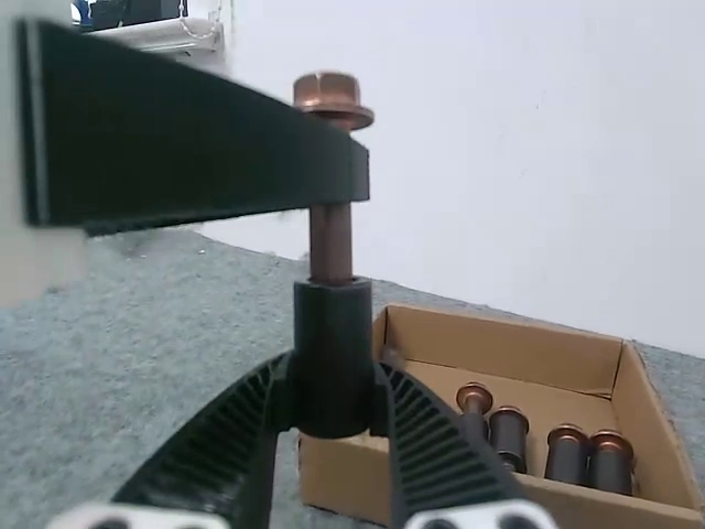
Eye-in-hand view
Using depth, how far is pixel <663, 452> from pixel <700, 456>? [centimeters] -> About 8.0 cm, straight-line.
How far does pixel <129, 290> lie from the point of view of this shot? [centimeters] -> I'd say 47.6 cm.
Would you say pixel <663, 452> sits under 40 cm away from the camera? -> Yes
